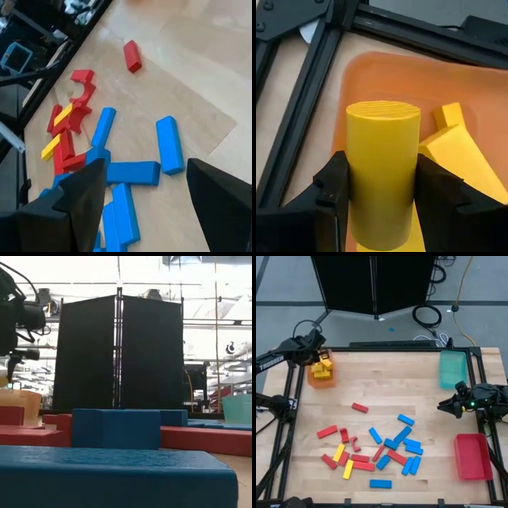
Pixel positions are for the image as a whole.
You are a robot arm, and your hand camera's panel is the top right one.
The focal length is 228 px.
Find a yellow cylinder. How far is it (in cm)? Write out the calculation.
Position in the image: (382, 161)
Edge pixels: (351, 174), (414, 175)
Size in the image = sqrt((414 - 351)^2 + (175 - 174)^2) = 63 px
Physical size ≈ 2.4 cm
Depth = focal length * physical size / size in the image = 228 * 2.4 / 63 = 8.7 cm
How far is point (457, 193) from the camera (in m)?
0.069
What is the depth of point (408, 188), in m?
0.088
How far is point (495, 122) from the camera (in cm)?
20.4
